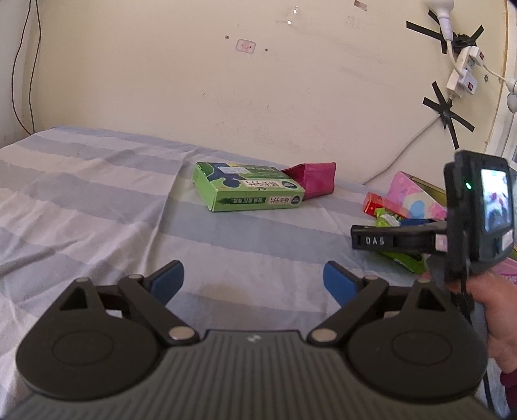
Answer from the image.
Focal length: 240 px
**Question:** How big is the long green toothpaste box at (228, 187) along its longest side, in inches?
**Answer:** About 5.3 in

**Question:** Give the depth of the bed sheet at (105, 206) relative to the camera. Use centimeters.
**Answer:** About 20.9 cm

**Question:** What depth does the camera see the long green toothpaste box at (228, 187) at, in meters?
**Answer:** About 0.254 m

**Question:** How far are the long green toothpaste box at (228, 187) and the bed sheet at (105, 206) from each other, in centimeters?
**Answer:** About 13.3 cm

